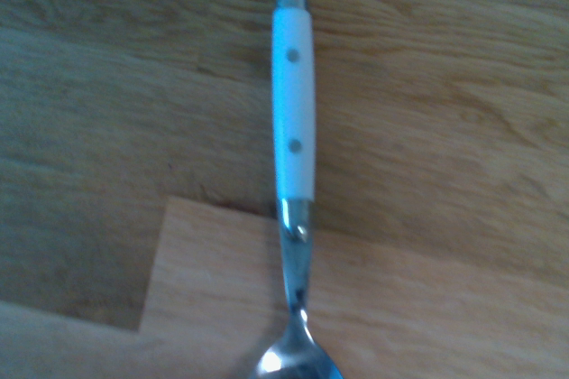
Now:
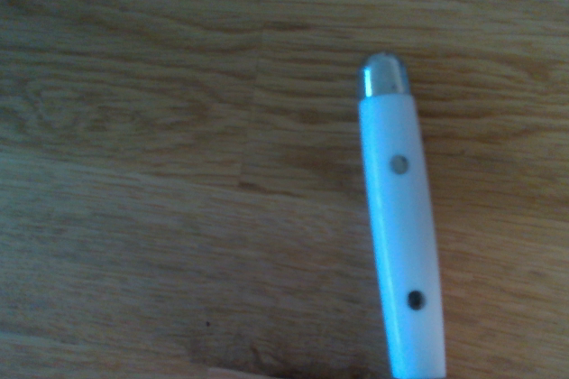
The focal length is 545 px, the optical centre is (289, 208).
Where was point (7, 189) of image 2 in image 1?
[25, 60]
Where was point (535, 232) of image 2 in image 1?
[396, 116]
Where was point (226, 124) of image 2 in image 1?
[190, 26]
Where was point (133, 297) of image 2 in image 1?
[116, 142]
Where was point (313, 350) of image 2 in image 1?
[243, 186]
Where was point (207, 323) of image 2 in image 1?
[169, 165]
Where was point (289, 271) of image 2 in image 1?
[229, 132]
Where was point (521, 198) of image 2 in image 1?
[389, 93]
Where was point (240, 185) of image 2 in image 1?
[198, 70]
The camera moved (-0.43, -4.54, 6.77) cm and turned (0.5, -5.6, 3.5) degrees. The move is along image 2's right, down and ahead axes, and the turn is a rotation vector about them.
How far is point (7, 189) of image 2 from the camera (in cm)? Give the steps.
Match in image 1: (25, 60)
Lens distortion: small
With the camera's turn undone = (25, 60) rotated by (-0.5, 5.6, -3.5) degrees = (81, 85)
Parallax in y = 85 - 189 = -104 px
Pixels from centre = 85 - 208 = -123 px
Depth = (focal length * move down - pixels from centre * move ahead) / parallax = (545 * (-4.54) - (-123) * 6.77) / (-104) = (-2474.3 - (-832.71)) / (-104) = -1641.59 / (-104) = 15.8 cm
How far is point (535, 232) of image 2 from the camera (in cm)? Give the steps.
Match in image 1: (396, 116)
Lens distortion: small
With the camera's turn undone = (396, 116) rotated by (-0.5, 5.6, -3.5) degrees = (446, 111)
Parallax in y = 111 - 232 = -121 px
Pixels from centre = 111 - 208 = -97 px
Depth = (focal length * move down - pixels from centre * move ahead) / parallax = (545 * (-4.54) - (-97) * 6.77) / (-121) = (-2474.3 - (-656.69)) / (-121) = -1817.61 / (-121) = 15.0 cm
